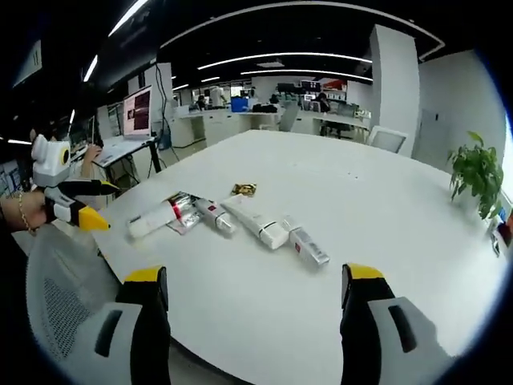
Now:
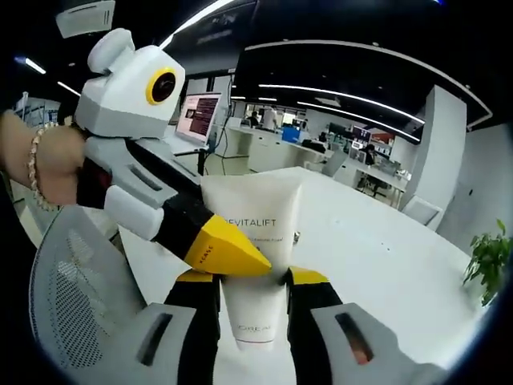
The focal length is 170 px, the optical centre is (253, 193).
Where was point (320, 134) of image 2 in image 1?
[270, 97]
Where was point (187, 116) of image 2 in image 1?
[130, 117]
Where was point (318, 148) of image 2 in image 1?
[270, 110]
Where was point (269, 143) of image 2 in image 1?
[221, 119]
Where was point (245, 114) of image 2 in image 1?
[193, 100]
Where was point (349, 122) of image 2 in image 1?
[296, 78]
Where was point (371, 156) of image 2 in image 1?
[325, 104]
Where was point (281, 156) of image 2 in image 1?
[236, 128]
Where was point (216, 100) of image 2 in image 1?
[148, 93]
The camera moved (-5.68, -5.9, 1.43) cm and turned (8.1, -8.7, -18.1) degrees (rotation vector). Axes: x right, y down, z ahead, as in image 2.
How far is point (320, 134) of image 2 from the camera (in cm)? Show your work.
Match in image 1: (270, 97)
Lens distortion: too large to triangulate
Estimated depth ≈ 533.7 cm
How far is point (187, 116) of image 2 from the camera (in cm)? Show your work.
Match in image 1: (130, 117)
Lens distortion: too large to triangulate
Estimated depth ≈ 76.2 cm
